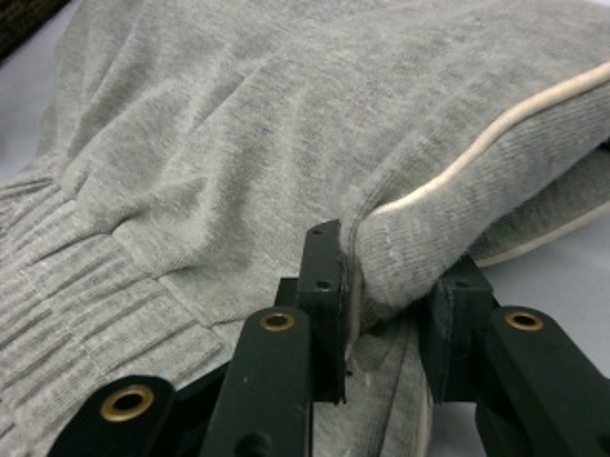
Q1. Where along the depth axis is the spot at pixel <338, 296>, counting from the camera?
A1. About 0.073 m

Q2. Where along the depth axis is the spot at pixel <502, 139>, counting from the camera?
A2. About 0.070 m

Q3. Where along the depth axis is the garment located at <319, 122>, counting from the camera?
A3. About 0.123 m

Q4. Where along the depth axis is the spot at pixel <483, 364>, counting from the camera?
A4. About 0.069 m

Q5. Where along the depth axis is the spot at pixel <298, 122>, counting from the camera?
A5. About 0.133 m

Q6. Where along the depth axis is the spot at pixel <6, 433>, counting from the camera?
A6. About 0.129 m

